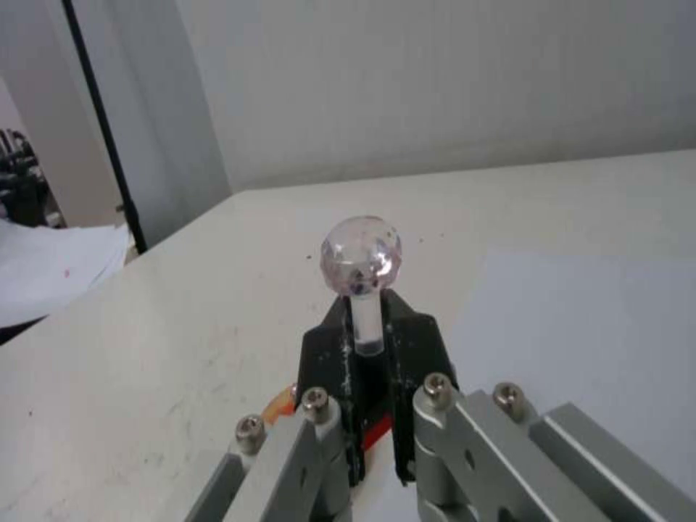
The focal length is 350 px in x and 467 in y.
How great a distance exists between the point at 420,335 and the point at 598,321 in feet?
0.656

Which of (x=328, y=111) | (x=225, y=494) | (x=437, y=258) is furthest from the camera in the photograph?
(x=328, y=111)

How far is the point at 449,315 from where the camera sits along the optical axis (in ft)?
0.929

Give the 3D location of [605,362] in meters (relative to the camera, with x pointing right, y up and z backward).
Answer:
(0.157, -0.045, -0.213)

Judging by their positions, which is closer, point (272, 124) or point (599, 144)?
point (599, 144)

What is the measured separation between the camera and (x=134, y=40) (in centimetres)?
71.4

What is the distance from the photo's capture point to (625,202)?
33.2 cm

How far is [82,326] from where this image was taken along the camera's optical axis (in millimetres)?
427

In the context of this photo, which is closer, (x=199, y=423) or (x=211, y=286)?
(x=199, y=423)

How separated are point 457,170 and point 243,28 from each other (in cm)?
42.0

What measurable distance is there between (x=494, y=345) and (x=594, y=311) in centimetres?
7.3

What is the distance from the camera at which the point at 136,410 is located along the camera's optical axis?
0.289 metres

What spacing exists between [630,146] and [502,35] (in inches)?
6.85

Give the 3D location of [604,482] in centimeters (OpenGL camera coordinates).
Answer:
(4.8, -3.1, -6.5)

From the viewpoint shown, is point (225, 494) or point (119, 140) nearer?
point (225, 494)

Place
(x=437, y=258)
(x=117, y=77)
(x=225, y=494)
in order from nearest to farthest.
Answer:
1. (x=225, y=494)
2. (x=437, y=258)
3. (x=117, y=77)

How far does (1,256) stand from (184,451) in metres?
0.695

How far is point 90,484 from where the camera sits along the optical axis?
0.799ft

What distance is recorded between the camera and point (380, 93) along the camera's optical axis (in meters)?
0.538

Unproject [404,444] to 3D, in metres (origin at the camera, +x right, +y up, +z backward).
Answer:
(0.015, -0.037, -0.096)

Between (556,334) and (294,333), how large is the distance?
0.206 m

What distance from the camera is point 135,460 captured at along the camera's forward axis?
252 millimetres

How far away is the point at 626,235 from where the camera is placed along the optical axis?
0.976 ft
